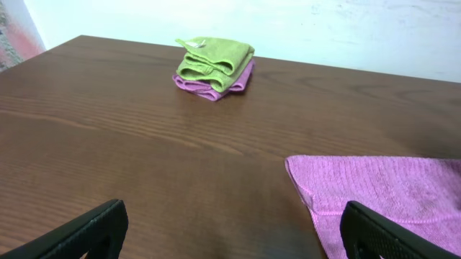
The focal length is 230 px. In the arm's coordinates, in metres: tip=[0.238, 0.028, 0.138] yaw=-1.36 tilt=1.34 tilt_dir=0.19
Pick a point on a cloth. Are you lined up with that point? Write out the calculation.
Cloth: at (407, 187)
Going straight down, the gripper lands: below the picture
Offset right in the picture ≈ 0.237 m
Offset up in the picture ≈ 0.132 m
Picture right, in the arm's axes = (cos(yaw), sin(yaw)) = (cos(-1.36), sin(-1.36)) = (0.209, -0.978)
Picture up, in the arm's axes = (-sin(yaw), cos(yaw)) = (0.978, 0.209)
Move = offset right * picture right + offset up * picture up = 0.237 * (0.209, -0.978) + 0.132 * (0.978, 0.209) = (0.179, -0.204) m
Target = tip + move = (0.238, 0.028) + (0.179, -0.204) = (0.417, -0.176) m
Distance to move = sqrt(0.179^2 + (-0.204)^2) = 0.271 m
Lined up (within 0.02 m)? 0.271 >= 0.02, so no
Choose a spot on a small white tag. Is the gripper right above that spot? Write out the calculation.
Small white tag: at (191, 43)
Going straight down, the gripper lands: below the picture
Offset right in the picture ≈ -0.073 m
Offset up in the picture ≈ 0.399 m
Picture right, in the arm's axes = (cos(yaw), sin(yaw)) = (cos(-1.36), sin(-1.36)) = (0.209, -0.978)
Picture up, in the arm's axes = (-sin(yaw), cos(yaw)) = (0.978, 0.209)
Move = offset right * picture right + offset up * picture up = -0.073 * (0.209, -0.978) + 0.399 * (0.978, 0.209) = (0.375, 0.155) m
Target = tip + move = (0.238, 0.028) + (0.375, 0.155) = (0.613, 0.183) m
Distance to move = sqrt(0.375^2 + 0.155^2) = 0.406 m
Lined up (within 0.02 m)? 0.406 >= 0.02, so no
